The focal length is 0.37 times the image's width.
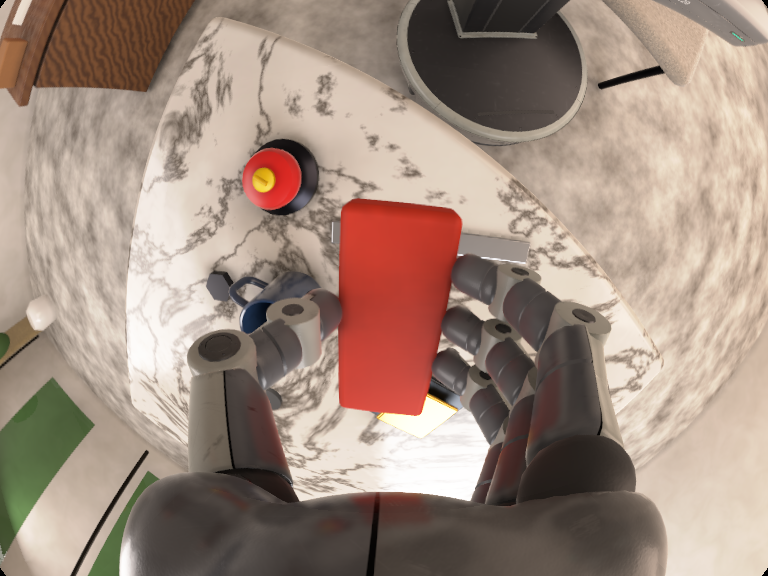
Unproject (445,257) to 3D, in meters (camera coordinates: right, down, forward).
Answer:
(0.030, -0.015, 0.137)

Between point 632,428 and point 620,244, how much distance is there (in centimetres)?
172.3

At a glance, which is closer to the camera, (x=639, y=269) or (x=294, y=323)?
(x=294, y=323)

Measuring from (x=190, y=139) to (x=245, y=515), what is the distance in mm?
464

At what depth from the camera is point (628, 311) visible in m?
0.368

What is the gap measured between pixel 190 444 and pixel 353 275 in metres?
0.107

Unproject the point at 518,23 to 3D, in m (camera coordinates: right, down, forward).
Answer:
(0.350, -0.688, 0.457)

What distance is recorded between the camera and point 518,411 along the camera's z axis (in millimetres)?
89

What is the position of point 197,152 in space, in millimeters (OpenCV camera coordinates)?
(-272, -197, 323)

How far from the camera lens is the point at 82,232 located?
1202mm

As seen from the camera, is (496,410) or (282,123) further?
(282,123)

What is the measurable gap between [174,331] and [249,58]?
504mm

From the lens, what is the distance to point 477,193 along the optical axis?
12.76 inches

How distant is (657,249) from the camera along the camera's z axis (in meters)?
0.964

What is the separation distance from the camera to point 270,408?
87 mm

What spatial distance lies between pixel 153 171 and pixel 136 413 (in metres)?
3.198

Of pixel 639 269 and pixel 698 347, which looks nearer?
pixel 639 269

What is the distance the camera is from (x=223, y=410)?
0.226ft

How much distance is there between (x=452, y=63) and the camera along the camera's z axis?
1.962 feet

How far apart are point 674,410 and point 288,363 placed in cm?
312.9

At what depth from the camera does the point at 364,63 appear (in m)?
0.818

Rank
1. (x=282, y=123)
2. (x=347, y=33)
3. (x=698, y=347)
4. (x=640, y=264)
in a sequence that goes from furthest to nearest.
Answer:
(x=698, y=347)
(x=640, y=264)
(x=347, y=33)
(x=282, y=123)

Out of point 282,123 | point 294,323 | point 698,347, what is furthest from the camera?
point 698,347
